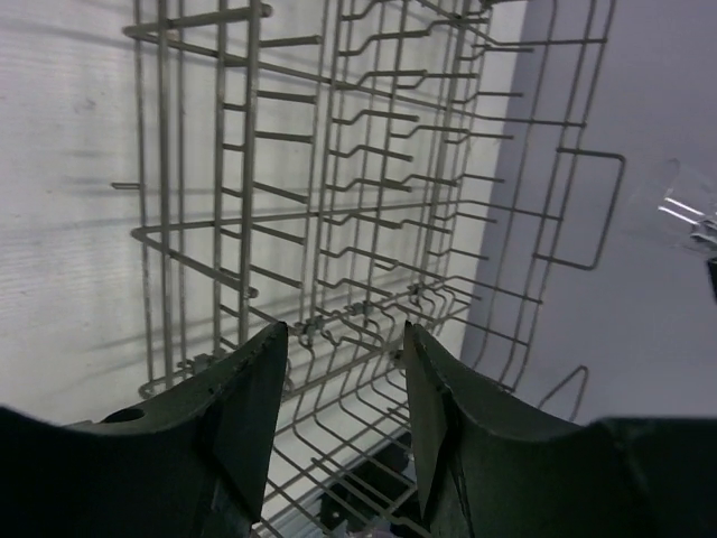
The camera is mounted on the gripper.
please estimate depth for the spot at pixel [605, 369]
68.5 cm
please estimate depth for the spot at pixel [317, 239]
44.3 cm
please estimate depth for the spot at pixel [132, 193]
30.1 cm
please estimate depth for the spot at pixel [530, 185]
70.5 cm
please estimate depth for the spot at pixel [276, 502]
51.5 cm
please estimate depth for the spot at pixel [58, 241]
27.4 cm
